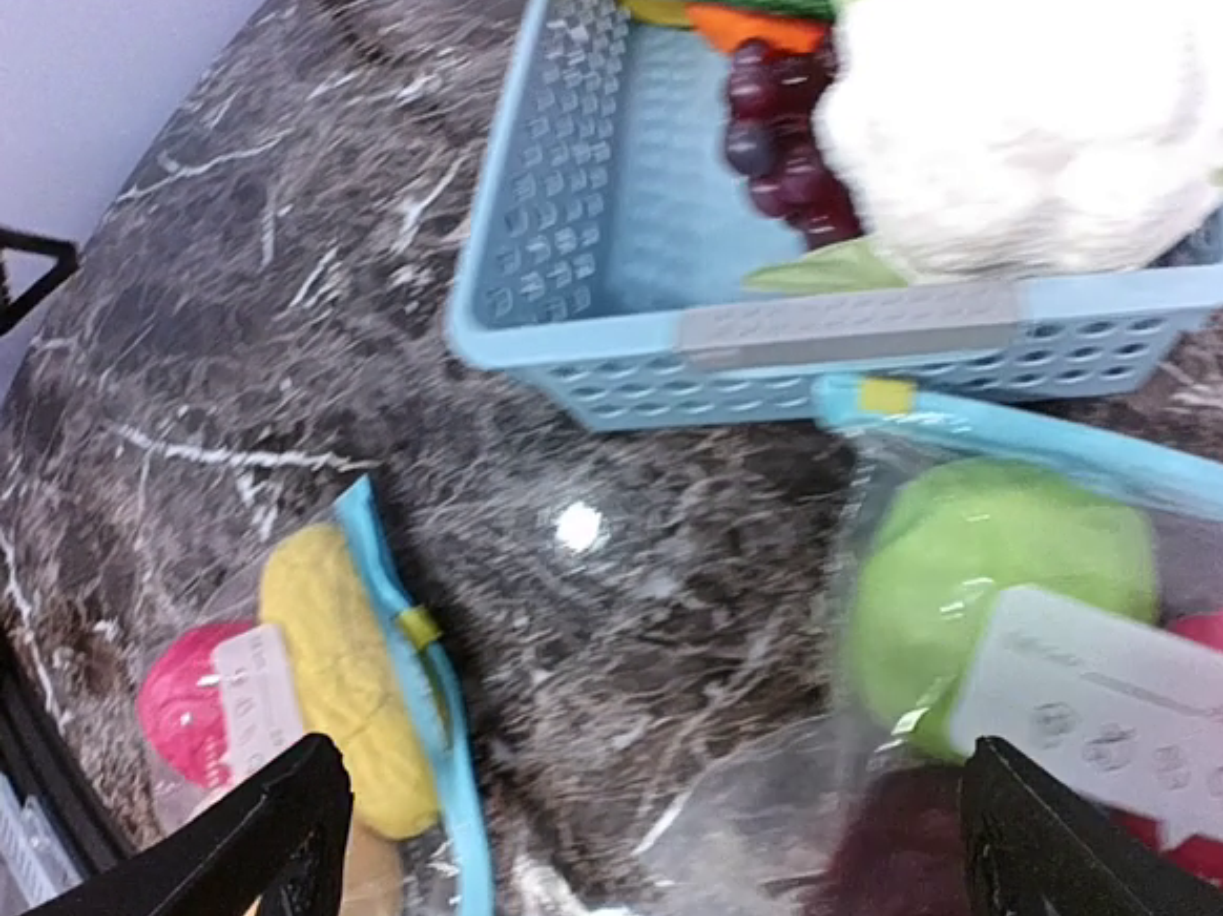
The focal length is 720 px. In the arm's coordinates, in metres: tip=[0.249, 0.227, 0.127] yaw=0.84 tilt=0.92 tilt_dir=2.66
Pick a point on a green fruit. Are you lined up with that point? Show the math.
Green fruit: pixel (982, 526)
Spot straight below the gripper: (759, 764)
Offset right in the image: about 0.057 m
Offset up in the image: about 0.047 m
Image right, in the arm's axes = (cos(yaw), sin(yaw)) = (cos(0.84), sin(0.84)) = (0.667, 0.745)
Image up, in the arm's axes = (-sin(yaw), cos(yaw)) = (-0.745, 0.667)
Move = offset right * image right + offset up * image up = 0.057 * (0.667, 0.745) + 0.047 * (-0.745, 0.667) = (0.003, 0.074) m
New position = tip + move = (0.249, 0.227) + (0.003, 0.074) = (0.252, 0.301) m
Length of the move = sqrt(0.003^2 + 0.074^2) = 0.074 m
Lined up (within 0.02 m)? 0.074 >= 0.02, so no
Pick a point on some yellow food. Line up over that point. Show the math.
Yellow food: pixel (316, 599)
Spot straight below the gripper: (759, 764)
Offset right in the image: about -0.149 m
Offset up in the image: about 0.048 m
Image right, in the arm's axes = (cos(yaw), sin(yaw)) = (cos(0.84), sin(0.84)) = (0.667, 0.745)
Image up, in the arm's axes = (-sin(yaw), cos(yaw)) = (-0.745, 0.667)
Move = offset right * image right + offset up * image up = -0.149 * (0.667, 0.745) + 0.048 * (-0.745, 0.667) = (-0.135, -0.079) m
New position = tip + move = (0.249, 0.227) + (-0.135, -0.079) = (0.114, 0.148) m
Length of the move = sqrt((-0.135)^2 + (-0.079)^2) = 0.156 m
Lined up to begin with (within 0.02 m)? 0.156 >= 0.02, so no
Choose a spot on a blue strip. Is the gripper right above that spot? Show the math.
Blue strip: pixel (427, 679)
Spot straight below the gripper: (759, 764)
Offset right in the image: about -0.107 m
Offset up in the image: about 0.024 m
Image right, in the arm's axes = (cos(yaw), sin(yaw)) = (cos(0.84), sin(0.84)) = (0.667, 0.745)
Image up, in the arm's axes = (-sin(yaw), cos(yaw)) = (-0.745, 0.667)
Move = offset right * image right + offset up * image up = -0.107 * (0.667, 0.745) + 0.024 * (-0.745, 0.667) = (-0.089, -0.064) m
New position = tip + move = (0.249, 0.227) + (-0.089, -0.064) = (0.160, 0.163) m
Length of the move = sqrt((-0.089)^2 + (-0.064)^2) = 0.110 m
Lined up (within 0.02 m)? 0.110 >= 0.02, so no
